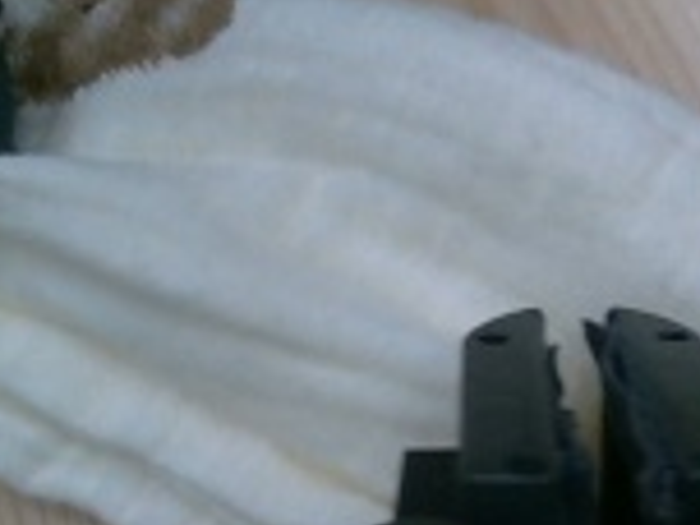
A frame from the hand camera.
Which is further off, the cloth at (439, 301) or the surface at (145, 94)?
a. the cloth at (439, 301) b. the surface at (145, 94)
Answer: b
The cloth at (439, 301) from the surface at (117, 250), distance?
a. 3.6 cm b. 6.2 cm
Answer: a
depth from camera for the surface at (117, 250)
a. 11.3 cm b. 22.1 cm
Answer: a
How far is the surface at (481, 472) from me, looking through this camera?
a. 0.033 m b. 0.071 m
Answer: b
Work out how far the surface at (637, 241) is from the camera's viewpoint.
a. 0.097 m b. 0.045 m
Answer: a
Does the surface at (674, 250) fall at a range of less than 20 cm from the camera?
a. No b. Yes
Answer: b
